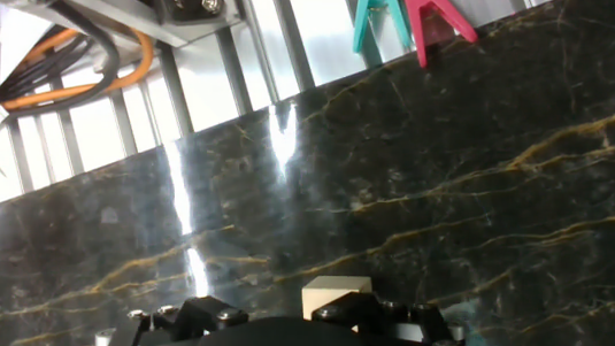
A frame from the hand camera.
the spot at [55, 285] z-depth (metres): 0.306
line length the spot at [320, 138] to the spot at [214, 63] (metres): 0.078
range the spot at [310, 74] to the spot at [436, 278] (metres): 0.132
